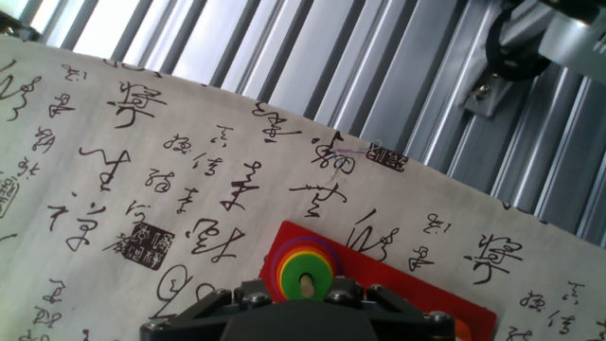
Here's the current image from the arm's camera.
- Find any Hanoi block and give the pixel. Don't guess: give "skip" if it isn't shown.
- [305, 280]
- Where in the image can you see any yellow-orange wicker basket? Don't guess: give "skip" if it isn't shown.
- skip
